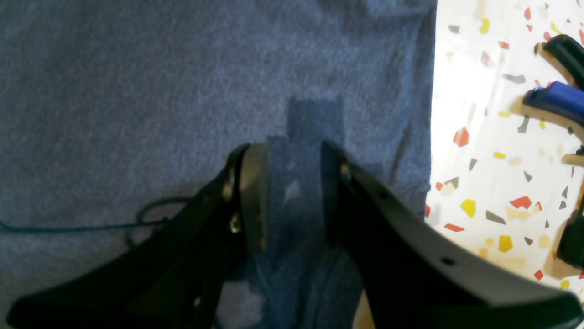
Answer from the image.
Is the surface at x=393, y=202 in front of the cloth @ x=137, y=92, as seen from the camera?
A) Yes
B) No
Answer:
A)
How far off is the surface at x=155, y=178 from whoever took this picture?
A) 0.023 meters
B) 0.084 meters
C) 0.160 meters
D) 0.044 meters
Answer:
C)
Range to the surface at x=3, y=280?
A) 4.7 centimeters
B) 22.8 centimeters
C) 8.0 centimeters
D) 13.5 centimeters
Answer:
D)
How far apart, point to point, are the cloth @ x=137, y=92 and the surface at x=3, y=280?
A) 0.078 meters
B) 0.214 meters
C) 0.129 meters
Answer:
C)
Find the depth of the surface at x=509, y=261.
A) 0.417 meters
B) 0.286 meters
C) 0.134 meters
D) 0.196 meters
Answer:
D)
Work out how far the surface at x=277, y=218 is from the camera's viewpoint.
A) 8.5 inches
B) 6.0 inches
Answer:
B)
